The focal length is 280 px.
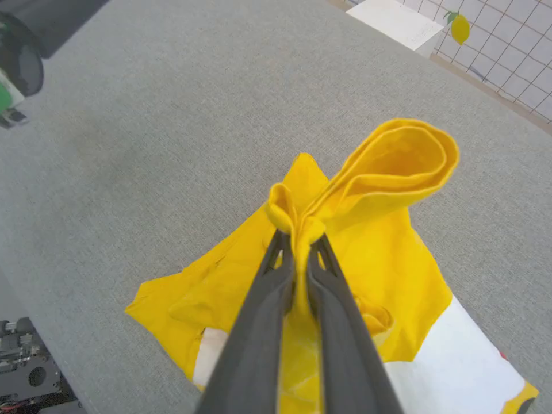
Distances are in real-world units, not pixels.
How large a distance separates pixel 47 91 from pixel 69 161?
0.11 m

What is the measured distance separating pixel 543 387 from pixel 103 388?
0.32 meters

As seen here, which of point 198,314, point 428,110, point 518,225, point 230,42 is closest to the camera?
point 198,314

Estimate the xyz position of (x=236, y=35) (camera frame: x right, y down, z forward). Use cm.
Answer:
(-4.9, -21.4, 35.3)

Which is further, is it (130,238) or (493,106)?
(493,106)

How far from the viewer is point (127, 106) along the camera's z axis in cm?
30.4

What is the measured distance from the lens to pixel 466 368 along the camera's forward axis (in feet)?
0.60

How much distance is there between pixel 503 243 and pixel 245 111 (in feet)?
0.88

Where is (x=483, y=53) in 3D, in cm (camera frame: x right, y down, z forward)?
(53.8, -39.8, 69.5)

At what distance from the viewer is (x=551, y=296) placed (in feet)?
0.69

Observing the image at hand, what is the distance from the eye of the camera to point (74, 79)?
32.8 cm

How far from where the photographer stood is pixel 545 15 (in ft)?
1.81

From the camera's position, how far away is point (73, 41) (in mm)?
363

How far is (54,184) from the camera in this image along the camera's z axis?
10.79 inches

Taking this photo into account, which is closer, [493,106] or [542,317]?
[542,317]

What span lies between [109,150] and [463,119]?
368mm

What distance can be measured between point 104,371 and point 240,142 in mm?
216

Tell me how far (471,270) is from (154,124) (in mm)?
320

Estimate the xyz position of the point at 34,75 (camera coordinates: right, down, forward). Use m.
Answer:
(-0.127, -0.069, 0.149)

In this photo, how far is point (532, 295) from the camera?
21.1 centimetres

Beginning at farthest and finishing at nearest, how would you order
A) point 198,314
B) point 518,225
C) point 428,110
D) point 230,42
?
point 230,42
point 428,110
point 518,225
point 198,314

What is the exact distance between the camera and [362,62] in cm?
33.3

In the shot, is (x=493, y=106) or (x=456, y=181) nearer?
(x=456, y=181)
